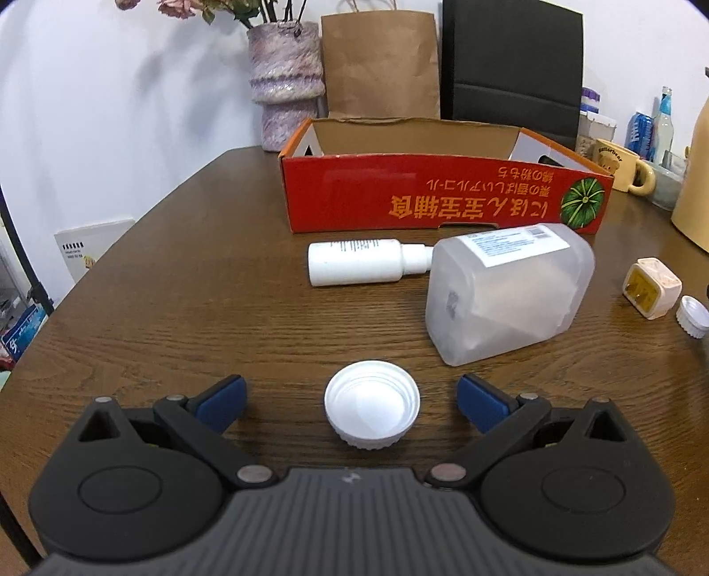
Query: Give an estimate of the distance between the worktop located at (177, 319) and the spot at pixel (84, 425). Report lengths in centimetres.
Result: 14.9 centimeters
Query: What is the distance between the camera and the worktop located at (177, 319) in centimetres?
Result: 20.4 centimeters
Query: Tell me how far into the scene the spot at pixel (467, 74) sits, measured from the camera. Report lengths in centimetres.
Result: 43.4 centimeters
